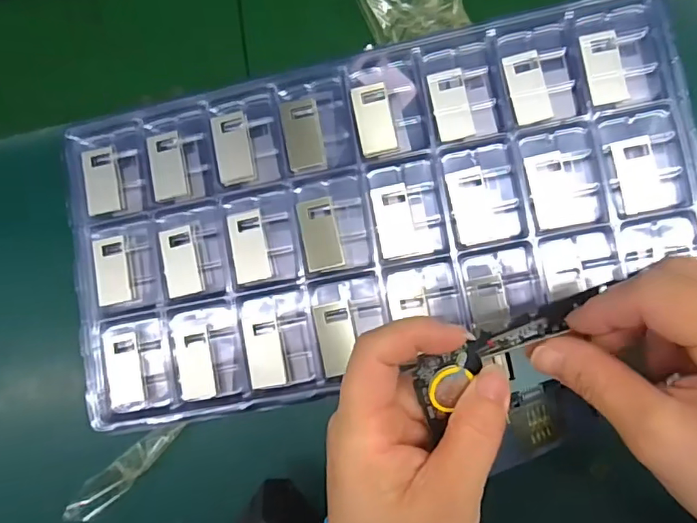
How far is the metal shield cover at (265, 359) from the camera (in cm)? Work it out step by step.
Edges: (260, 322), (270, 389)
Actual span ≈ 4.2 cm
Span in the image = √((270 − 260)² + (389 − 322)²) = 68 px
Focal length ≈ 520 px
Depth = focal length × actual span ÷ span in the image = 520 × 4.2 ÷ 68 = 32.1 cm
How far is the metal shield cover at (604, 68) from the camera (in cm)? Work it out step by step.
Edges: (597, 32), (612, 105)
Actual span ≈ 4.5 cm
Span in the image = √((612 − 597)² + (105 − 32)²) = 75 px
Depth = focal length × actual span ÷ span in the image = 520 × 4.5 ÷ 75 = 31.2 cm
